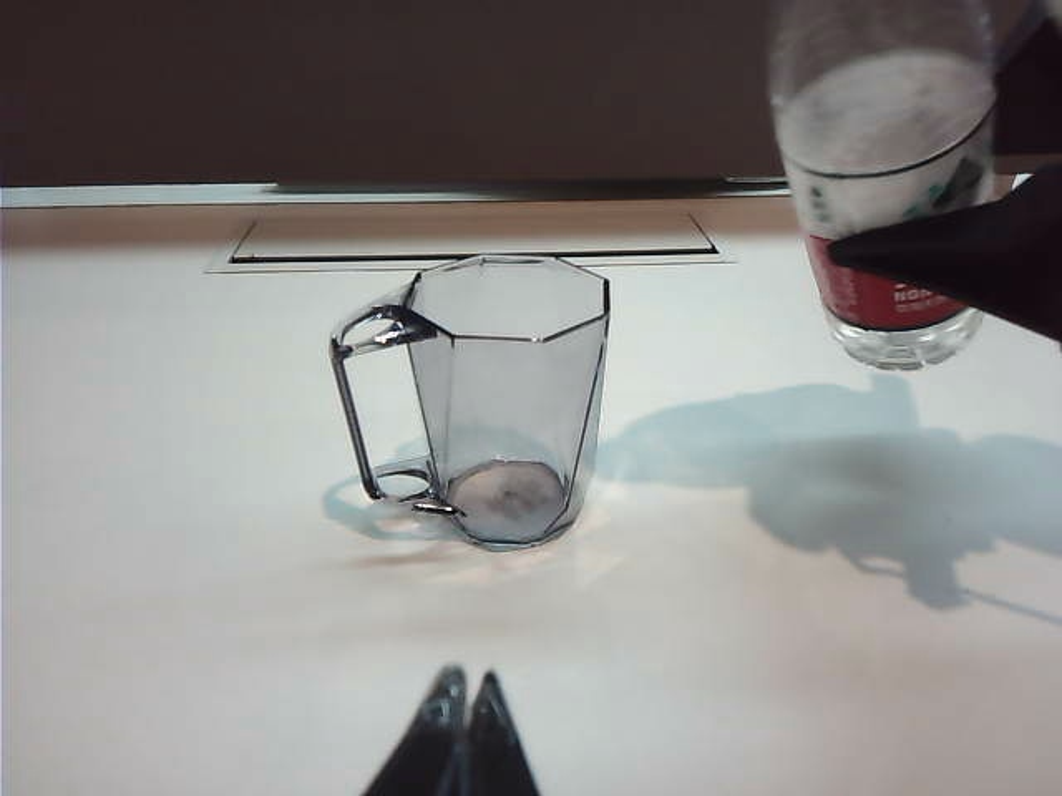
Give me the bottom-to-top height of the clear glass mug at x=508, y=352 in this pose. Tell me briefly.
Its top is 10.3 cm up.
